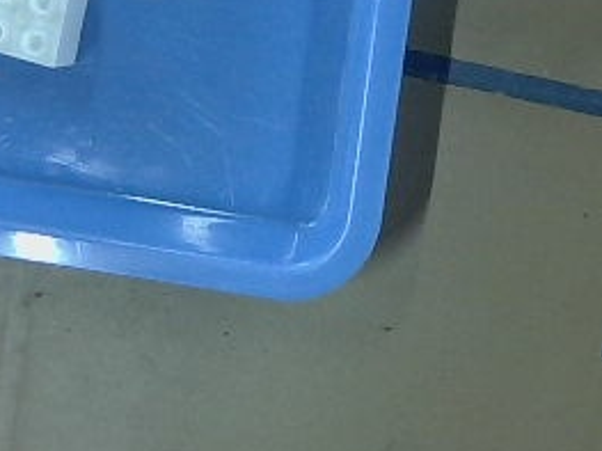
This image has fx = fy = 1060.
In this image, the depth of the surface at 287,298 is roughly 41.5 cm.
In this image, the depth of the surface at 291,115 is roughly 42.9 cm.
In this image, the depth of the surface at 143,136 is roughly 44.4 cm.
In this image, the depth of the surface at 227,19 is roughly 42.6 cm.
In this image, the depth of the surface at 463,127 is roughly 41.6 cm.
